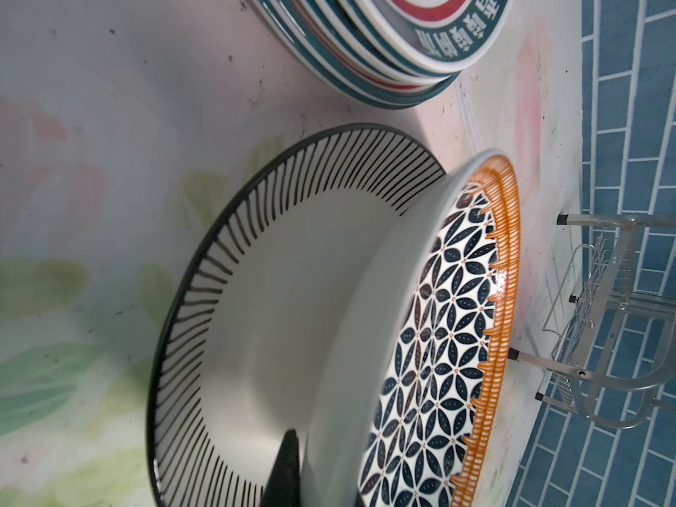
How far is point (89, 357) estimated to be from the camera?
0.299ft

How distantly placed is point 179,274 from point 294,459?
0.077 meters

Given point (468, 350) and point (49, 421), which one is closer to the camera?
point (49, 421)

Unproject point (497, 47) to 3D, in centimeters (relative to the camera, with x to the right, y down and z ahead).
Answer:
(13.3, -16.2, 26.6)

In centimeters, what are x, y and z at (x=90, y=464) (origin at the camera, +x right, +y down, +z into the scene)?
(-9.4, 7.5, 9.4)

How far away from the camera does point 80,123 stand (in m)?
0.084

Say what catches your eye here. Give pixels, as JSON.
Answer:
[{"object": "striped plate", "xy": [287, 284]}]

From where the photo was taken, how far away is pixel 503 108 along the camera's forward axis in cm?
29.4

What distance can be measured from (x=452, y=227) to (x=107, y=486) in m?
0.199

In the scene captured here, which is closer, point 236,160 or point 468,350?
point 236,160

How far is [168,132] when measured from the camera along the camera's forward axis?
101 mm

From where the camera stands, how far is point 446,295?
0.193 meters

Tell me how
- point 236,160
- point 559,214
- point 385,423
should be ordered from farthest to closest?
1. point 559,214
2. point 385,423
3. point 236,160

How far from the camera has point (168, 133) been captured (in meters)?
0.101

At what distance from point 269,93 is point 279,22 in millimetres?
29

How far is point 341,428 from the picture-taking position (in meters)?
0.067

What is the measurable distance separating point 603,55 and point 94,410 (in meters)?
0.664

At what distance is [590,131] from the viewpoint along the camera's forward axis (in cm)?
54.0
